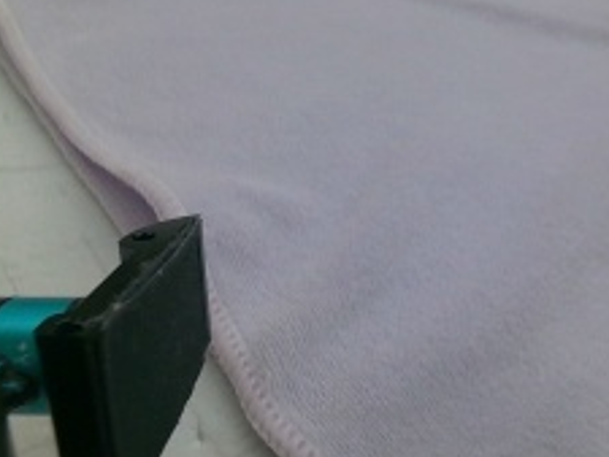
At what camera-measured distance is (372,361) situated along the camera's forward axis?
0.147 metres

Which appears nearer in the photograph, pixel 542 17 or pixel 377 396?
pixel 377 396

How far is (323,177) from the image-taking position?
0.644 ft

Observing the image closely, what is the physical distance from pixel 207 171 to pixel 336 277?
5.6cm

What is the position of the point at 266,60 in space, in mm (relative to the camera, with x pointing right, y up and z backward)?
(-15, 69, -245)

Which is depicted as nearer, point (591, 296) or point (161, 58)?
point (591, 296)

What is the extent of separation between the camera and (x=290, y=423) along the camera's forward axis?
5.22 inches

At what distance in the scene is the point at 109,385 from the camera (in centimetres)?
6.7

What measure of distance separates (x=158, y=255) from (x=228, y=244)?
0.085 m

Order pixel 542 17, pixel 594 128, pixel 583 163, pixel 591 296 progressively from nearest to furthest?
1. pixel 591 296
2. pixel 583 163
3. pixel 594 128
4. pixel 542 17

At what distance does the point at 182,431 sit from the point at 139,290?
0.211 ft

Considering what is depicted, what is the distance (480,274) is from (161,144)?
0.359 ft

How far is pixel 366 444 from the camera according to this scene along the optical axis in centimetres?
13.1

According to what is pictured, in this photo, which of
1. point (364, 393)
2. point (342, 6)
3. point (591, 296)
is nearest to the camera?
point (364, 393)

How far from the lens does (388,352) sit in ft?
0.492

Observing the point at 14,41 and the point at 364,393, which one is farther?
the point at 14,41

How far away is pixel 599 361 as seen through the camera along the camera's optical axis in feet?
0.519

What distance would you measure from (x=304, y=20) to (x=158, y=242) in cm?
21.6

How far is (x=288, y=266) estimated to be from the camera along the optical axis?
0.544ft

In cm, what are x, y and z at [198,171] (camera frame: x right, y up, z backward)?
(-3.3, 1.8, -18.8)

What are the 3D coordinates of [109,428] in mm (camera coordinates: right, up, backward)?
(-21, -22, -67)

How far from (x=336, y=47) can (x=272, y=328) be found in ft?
0.522

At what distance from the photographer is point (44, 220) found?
0.164 m
